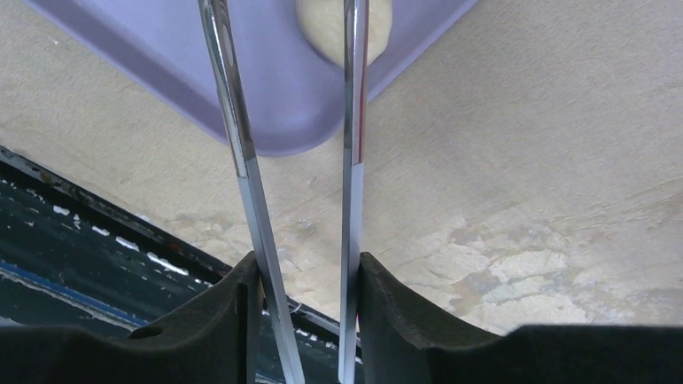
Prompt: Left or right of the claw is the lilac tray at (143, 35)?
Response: The lilac tray at (143, 35)? left.

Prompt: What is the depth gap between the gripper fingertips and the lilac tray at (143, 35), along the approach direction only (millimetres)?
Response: It's 58 millimetres.

